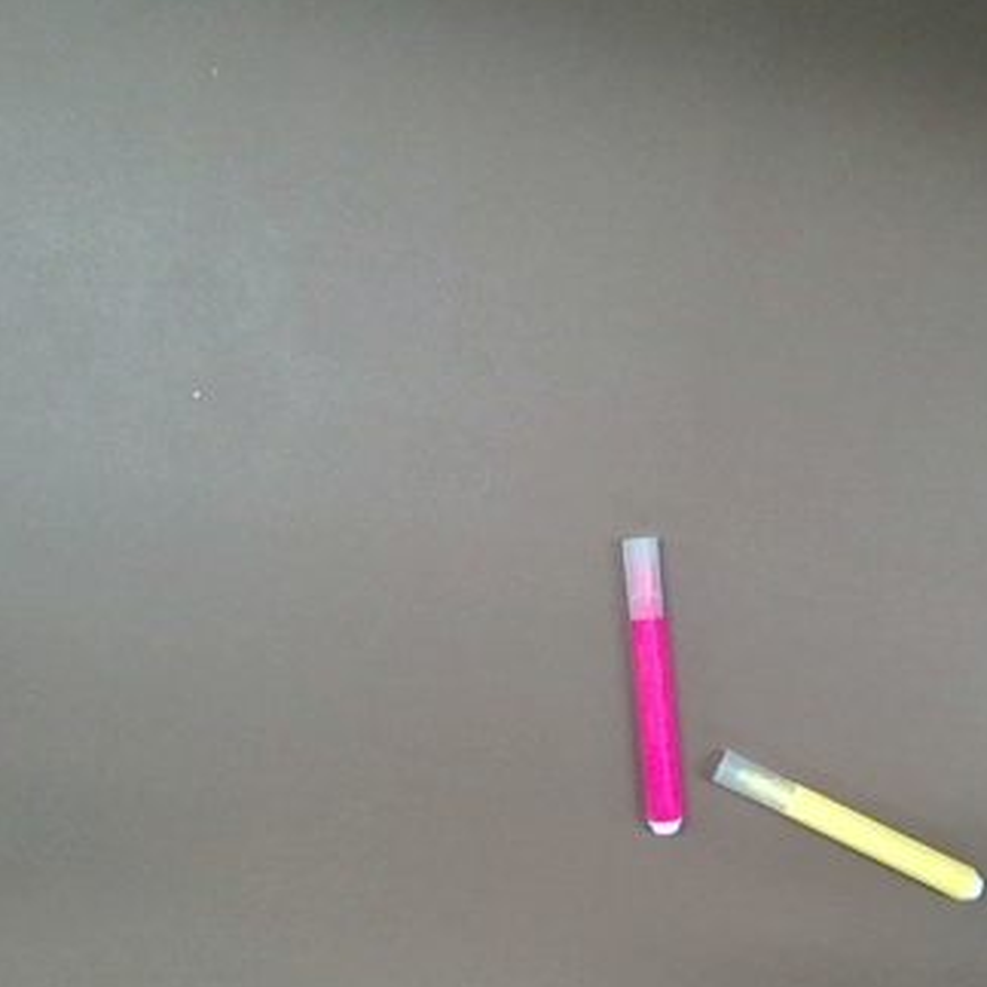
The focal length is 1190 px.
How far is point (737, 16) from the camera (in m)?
0.500
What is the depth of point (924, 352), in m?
0.517
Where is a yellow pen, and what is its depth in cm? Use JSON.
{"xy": [737, 774], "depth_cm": 53.1}
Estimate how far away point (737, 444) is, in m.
0.520
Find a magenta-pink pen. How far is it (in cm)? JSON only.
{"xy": [664, 783], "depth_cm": 53.0}
